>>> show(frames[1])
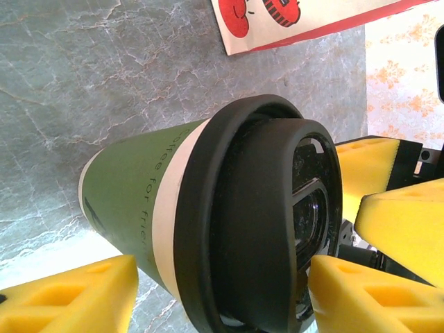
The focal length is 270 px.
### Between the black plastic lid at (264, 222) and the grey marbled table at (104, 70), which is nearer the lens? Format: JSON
{"answer": "black plastic lid"}

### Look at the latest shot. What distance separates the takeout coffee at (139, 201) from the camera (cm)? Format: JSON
{"answer_cm": 9.0}

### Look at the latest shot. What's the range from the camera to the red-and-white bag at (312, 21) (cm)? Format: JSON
{"answer_cm": 18.8}

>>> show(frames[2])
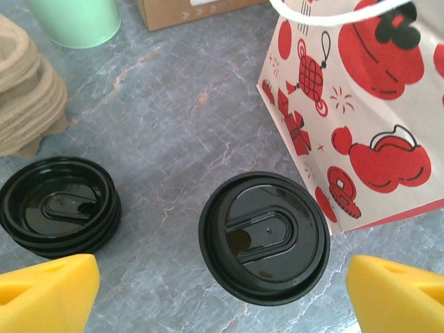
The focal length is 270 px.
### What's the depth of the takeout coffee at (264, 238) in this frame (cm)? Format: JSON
{"answer_cm": 17.4}

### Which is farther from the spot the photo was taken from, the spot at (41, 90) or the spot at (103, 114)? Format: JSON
{"answer": "spot at (103, 114)"}

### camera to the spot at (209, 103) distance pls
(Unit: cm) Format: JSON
{"answer_cm": 35.0}

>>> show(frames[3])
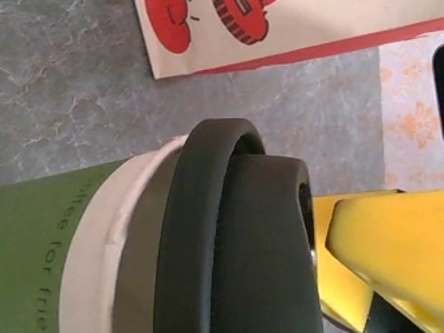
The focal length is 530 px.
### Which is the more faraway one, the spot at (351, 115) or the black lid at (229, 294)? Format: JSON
{"answer": "spot at (351, 115)"}

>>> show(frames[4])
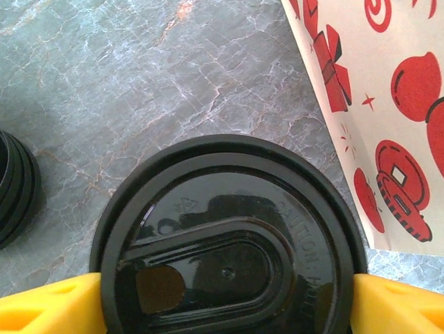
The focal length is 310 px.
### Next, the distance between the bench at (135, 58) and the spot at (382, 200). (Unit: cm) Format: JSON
{"answer_cm": 19.7}

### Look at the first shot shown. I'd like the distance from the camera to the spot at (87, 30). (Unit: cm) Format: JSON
{"answer_cm": 15.5}

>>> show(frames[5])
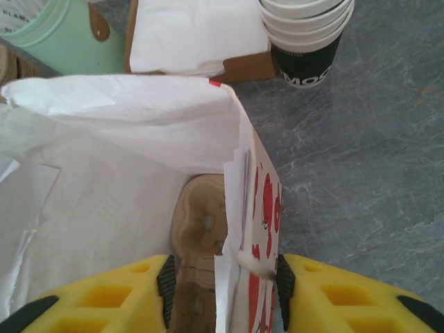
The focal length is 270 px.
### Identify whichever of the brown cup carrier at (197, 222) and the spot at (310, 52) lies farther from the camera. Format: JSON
{"answer": "brown cup carrier at (197, 222)"}

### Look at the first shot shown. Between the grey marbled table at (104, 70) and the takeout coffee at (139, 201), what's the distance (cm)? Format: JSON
{"answer_cm": 11.0}

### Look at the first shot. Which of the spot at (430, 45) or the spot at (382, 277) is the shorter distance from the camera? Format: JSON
{"answer": "spot at (382, 277)"}

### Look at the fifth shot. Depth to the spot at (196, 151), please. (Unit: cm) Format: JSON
{"answer_cm": 20.7}

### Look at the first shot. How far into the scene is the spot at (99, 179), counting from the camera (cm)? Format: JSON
{"answer_cm": 12.4}

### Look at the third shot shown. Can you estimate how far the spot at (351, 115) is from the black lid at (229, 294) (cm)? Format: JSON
{"answer_cm": 51.5}

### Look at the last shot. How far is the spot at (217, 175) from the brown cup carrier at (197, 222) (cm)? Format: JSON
{"answer_cm": 5.9}

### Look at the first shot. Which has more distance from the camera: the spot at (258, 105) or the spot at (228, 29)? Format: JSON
{"answer": "spot at (228, 29)"}

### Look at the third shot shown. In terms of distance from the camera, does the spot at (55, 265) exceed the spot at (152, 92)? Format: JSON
{"answer": false}

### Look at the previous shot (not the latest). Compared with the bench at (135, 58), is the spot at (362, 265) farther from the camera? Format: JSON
{"answer": false}

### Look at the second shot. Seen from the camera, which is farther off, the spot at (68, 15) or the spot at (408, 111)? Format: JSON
{"answer": "spot at (68, 15)"}

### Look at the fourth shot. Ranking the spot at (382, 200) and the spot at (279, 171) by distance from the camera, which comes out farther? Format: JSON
{"answer": "spot at (382, 200)"}

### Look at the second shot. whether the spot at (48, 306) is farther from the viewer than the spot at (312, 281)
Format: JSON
{"answer": false}

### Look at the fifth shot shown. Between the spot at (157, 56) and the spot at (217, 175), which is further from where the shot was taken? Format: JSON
{"answer": "spot at (157, 56)"}

